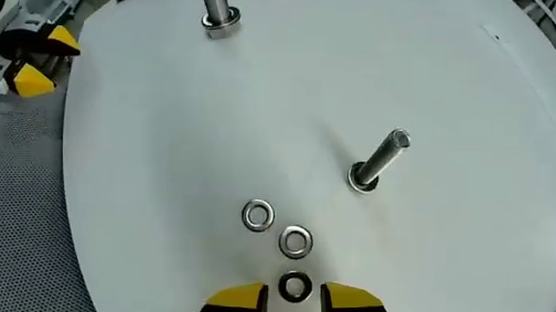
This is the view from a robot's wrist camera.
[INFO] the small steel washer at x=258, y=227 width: 1.9cm
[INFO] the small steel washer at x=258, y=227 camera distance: 13.5cm
